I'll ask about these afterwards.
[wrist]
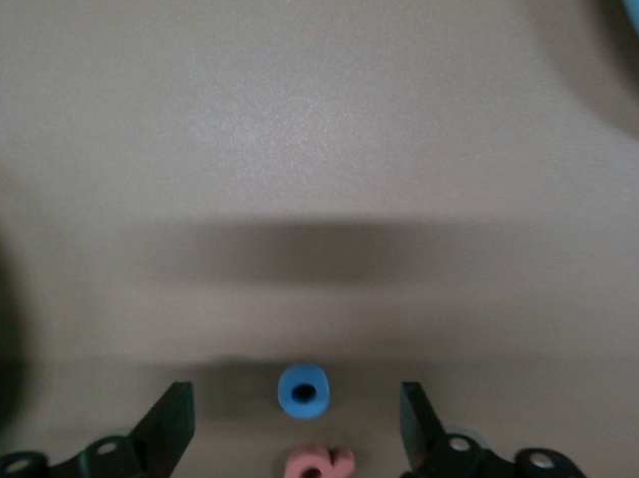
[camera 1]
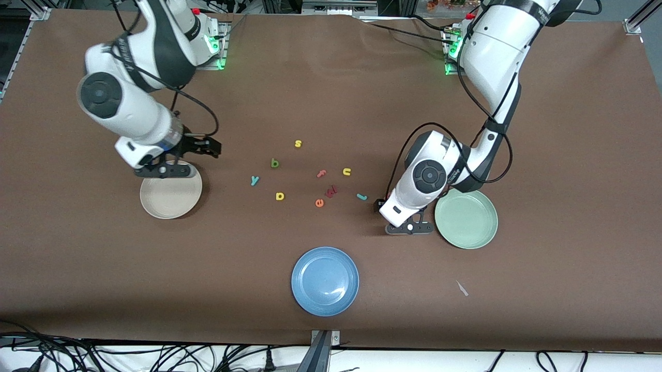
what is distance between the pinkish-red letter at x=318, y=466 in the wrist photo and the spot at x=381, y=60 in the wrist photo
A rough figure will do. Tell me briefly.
Just about 19 cm.
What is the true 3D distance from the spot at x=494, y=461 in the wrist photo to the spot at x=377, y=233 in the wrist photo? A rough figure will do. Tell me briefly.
About 10 cm apart.
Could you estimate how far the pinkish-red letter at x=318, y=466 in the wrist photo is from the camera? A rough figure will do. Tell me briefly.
I'd estimate 19 cm.
